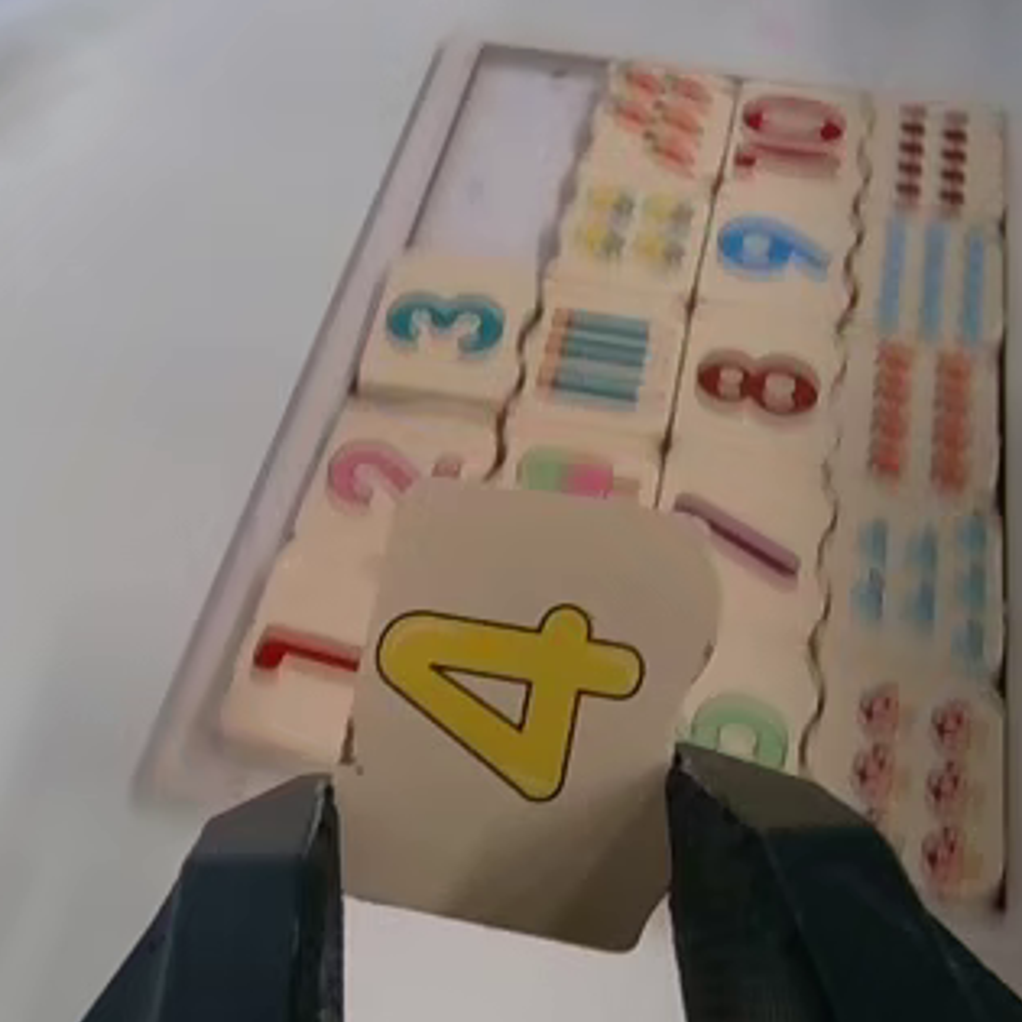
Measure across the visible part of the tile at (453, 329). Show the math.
Physical size ≈ 2.8 cm
Endpoints: (374, 320), (519, 337)
Size in the image = √((519 − 374)² + (337 − 320)²) = 146 px
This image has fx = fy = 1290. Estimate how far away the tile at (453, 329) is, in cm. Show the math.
Depth = focal length × physical size ÷ size in the image = 1290 × 2.8 ÷ 146 = 24.7 cm
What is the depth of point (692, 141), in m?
0.278
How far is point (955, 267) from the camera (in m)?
0.251
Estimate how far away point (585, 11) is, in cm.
31.5
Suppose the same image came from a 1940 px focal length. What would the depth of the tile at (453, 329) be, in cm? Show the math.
Depth = focal length × physical size ÷ size in the image = 1940 × 2.8 ÷ 146 = 37.2 cm
